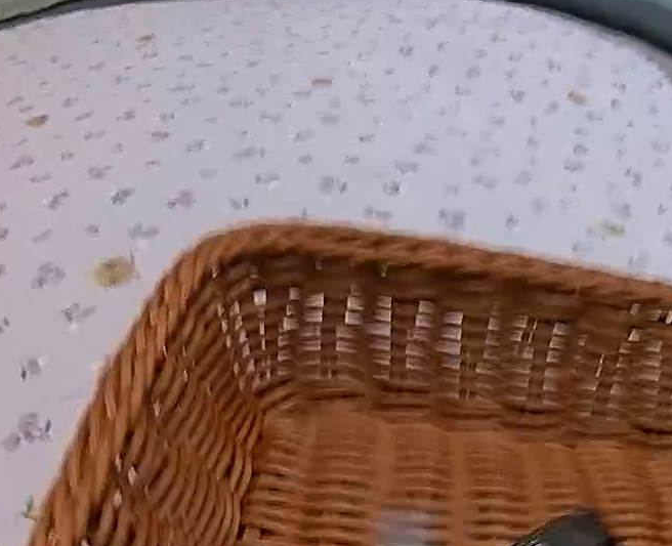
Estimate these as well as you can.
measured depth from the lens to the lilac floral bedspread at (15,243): 0.30 m.
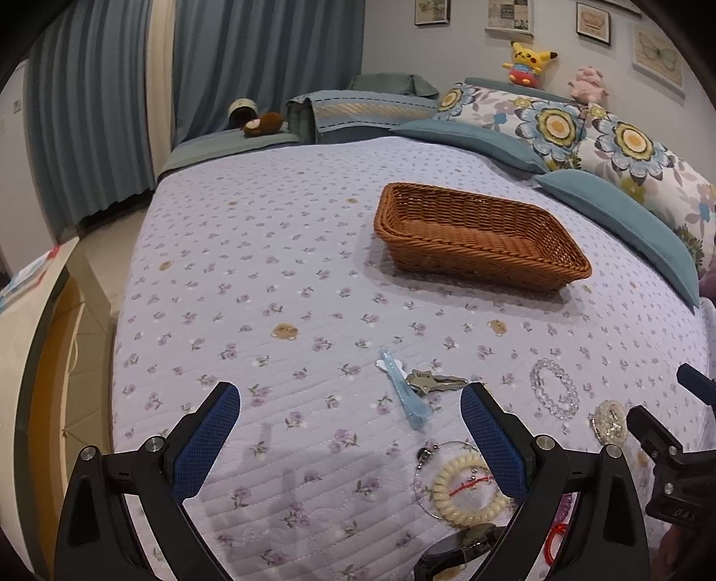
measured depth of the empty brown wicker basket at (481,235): 0.39 m.
